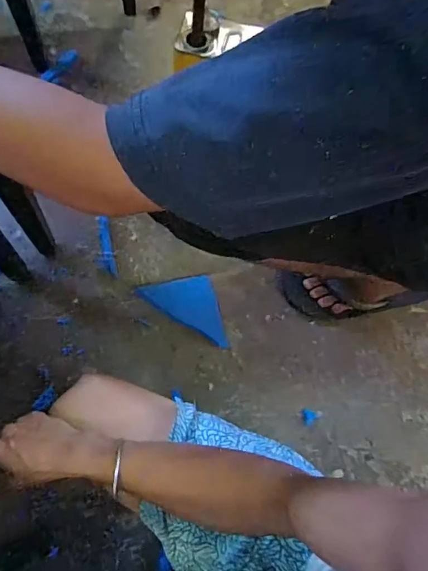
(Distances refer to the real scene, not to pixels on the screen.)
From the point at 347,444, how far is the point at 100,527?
1.467 feet

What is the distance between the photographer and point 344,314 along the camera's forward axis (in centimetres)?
86.1

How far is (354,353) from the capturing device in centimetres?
84.4

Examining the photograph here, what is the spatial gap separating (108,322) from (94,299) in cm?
5.3

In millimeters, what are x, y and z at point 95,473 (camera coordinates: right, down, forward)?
(-118, 188, 423)

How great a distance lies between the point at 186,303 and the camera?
0.85 m

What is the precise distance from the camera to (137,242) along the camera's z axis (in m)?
0.89

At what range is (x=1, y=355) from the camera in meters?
0.77

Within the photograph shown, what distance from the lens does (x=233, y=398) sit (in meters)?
0.79

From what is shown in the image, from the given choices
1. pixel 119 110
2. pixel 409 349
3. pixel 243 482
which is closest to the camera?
pixel 119 110

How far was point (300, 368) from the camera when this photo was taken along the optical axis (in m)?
0.82

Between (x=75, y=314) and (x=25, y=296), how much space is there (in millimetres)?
103

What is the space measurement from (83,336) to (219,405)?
0.28 meters

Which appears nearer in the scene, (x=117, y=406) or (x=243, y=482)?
(x=243, y=482)

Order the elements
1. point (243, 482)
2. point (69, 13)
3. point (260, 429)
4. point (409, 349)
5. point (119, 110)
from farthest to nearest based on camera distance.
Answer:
point (69, 13)
point (409, 349)
point (260, 429)
point (243, 482)
point (119, 110)

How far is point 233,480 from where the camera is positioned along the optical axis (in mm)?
428

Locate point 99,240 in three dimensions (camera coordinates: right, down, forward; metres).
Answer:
(-0.231, -0.088, 0.875)

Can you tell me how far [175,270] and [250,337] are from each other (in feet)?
0.65

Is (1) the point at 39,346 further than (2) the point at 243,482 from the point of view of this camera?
Yes

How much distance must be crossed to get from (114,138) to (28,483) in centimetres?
34.9

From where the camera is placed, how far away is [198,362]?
31.78 inches

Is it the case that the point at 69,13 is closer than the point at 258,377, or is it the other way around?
the point at 258,377

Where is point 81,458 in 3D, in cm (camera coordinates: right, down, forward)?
(-13.5, 17.8, 43.4)
